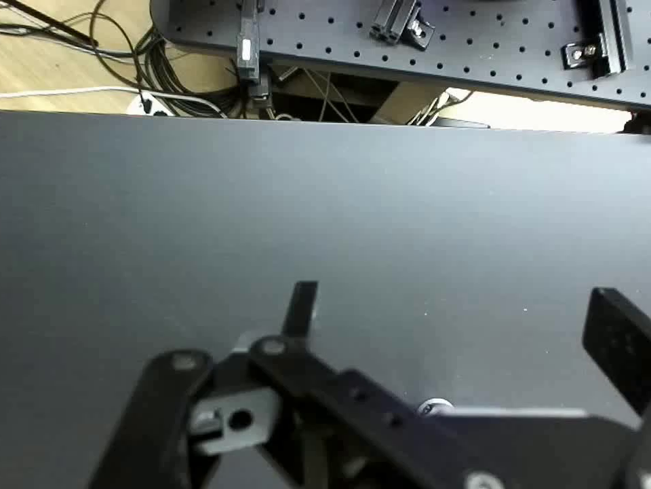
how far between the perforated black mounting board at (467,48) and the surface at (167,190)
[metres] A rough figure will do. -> About 0.38 metres apart.
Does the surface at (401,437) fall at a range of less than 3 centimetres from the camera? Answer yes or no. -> No.
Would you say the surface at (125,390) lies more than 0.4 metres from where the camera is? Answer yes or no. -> Yes.
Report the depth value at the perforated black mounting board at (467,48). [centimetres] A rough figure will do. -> Looks like 58 centimetres.
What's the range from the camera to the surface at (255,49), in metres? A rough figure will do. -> That's 0.57 metres.
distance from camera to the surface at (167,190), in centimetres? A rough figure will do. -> Roughly 55 centimetres from the viewpoint.
